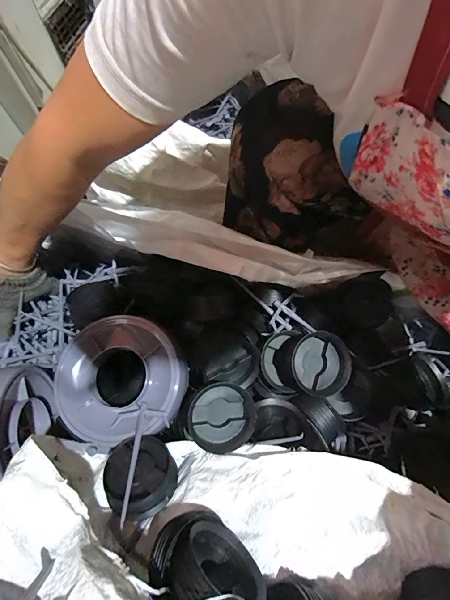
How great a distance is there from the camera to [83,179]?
314 mm

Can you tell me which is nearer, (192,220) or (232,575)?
(232,575)

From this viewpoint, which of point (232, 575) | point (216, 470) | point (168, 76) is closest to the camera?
point (168, 76)

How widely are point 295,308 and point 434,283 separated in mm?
181

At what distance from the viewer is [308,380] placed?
39.8cm

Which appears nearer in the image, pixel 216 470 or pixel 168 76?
pixel 168 76

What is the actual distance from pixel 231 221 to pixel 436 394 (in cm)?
36.0

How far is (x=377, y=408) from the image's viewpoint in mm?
429

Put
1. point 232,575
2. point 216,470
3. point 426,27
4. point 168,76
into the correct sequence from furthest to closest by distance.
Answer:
point 216,470 → point 232,575 → point 168,76 → point 426,27

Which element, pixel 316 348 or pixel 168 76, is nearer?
pixel 168 76

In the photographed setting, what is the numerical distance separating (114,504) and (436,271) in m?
0.47

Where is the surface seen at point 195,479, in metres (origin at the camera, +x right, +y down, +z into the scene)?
(-0.031, 0.189, 0.331)

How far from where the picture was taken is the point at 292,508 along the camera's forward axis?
0.30 meters

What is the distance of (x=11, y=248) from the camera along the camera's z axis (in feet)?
1.23

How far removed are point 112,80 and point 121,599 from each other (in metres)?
0.36

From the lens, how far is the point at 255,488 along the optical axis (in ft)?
1.01

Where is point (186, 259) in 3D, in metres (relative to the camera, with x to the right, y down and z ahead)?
(-0.048, -0.051, 0.398)

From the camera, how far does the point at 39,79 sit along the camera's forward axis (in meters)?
0.50

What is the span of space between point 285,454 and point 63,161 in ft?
1.15

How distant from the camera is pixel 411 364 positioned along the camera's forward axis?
44.0 centimetres

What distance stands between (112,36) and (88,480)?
1.337 ft

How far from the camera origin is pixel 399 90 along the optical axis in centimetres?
19.4

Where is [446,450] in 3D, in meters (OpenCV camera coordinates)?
(0.260, 0.177, 0.371)
